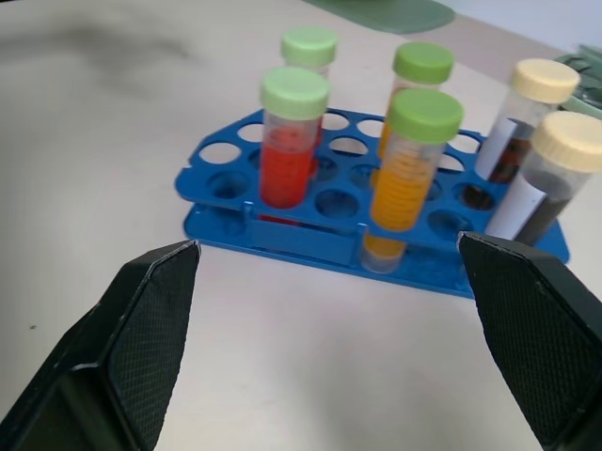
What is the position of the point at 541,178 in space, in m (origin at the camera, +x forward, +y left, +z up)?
(0.183, -0.120, 0.022)

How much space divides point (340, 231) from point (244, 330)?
0.260ft

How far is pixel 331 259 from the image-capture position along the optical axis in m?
0.23

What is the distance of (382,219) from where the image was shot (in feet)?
0.70

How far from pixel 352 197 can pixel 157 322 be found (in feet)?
0.58

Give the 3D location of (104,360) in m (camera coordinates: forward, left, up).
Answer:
(0.055, 0.029, -0.020)

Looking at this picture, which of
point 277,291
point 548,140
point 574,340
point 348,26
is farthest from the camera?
point 348,26

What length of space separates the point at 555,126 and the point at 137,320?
0.19 metres

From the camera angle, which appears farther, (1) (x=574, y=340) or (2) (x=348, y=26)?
(2) (x=348, y=26)

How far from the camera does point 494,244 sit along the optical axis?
0.09m

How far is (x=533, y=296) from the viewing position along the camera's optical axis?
0.07m

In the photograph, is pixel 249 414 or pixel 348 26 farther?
pixel 348 26

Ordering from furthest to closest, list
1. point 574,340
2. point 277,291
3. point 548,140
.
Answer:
point 277,291, point 548,140, point 574,340

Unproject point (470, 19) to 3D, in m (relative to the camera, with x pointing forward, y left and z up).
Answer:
(0.637, -0.298, 0.353)

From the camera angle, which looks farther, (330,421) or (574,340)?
(330,421)

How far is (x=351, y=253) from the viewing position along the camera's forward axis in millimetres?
227

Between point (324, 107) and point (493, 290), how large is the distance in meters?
0.13

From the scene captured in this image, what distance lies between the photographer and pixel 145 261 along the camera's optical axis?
0.08 m

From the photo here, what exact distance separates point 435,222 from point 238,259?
0.13 metres

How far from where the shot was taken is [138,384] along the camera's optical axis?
64 mm

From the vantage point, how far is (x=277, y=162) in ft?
0.66

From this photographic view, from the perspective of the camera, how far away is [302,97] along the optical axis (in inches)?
6.86
